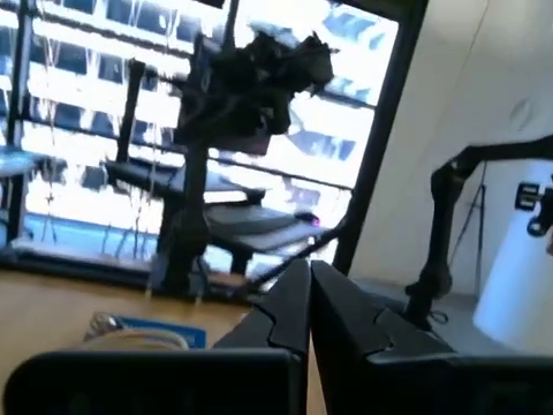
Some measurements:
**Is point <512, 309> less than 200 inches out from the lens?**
Yes

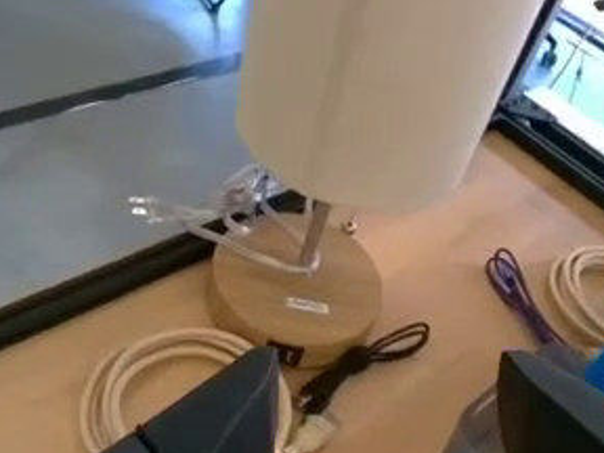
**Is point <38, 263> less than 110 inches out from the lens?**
Yes

